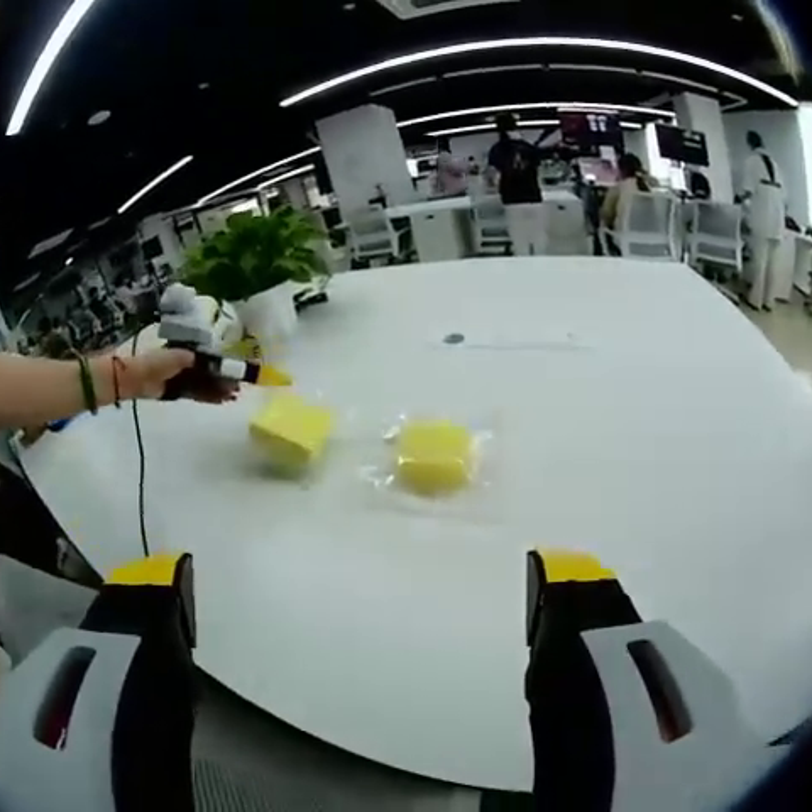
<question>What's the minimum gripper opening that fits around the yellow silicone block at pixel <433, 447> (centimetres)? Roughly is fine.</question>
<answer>8 centimeters.</answer>
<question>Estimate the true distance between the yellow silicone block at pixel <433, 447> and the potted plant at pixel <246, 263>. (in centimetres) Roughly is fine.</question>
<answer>55 centimeters.</answer>
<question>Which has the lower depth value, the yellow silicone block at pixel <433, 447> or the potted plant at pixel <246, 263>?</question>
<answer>The yellow silicone block.</answer>
